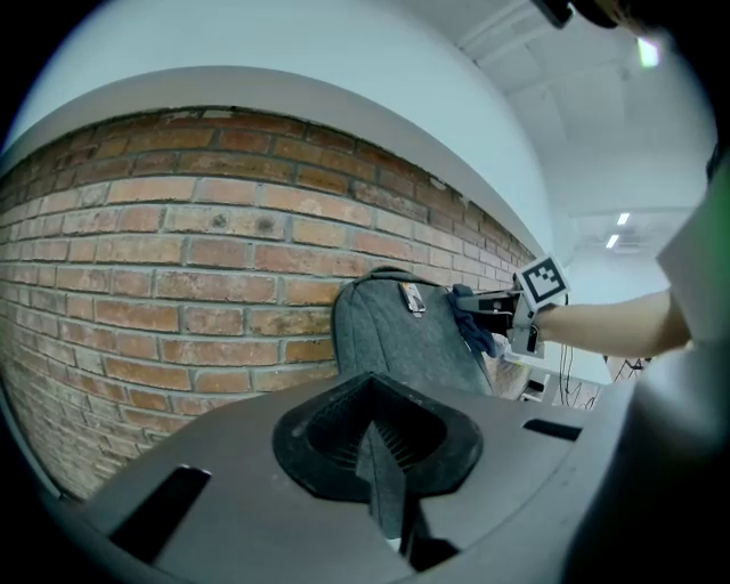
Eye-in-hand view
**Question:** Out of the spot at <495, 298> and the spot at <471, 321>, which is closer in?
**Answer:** The spot at <495, 298>

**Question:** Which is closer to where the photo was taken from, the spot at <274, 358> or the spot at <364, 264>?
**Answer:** The spot at <274, 358>

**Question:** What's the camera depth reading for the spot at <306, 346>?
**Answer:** Approx. 12.6 in

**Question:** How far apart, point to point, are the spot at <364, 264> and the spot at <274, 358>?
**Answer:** Approx. 10.5 in

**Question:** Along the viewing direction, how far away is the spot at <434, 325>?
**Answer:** Approx. 11.9 in

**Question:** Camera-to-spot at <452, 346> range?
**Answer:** Approx. 10.6 in

